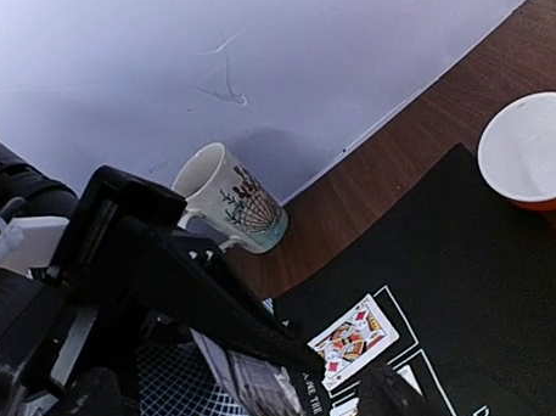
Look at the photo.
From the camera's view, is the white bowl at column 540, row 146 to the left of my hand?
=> no
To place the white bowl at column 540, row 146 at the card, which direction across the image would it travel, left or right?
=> left
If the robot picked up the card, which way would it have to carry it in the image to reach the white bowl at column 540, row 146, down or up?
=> up
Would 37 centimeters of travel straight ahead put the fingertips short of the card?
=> no
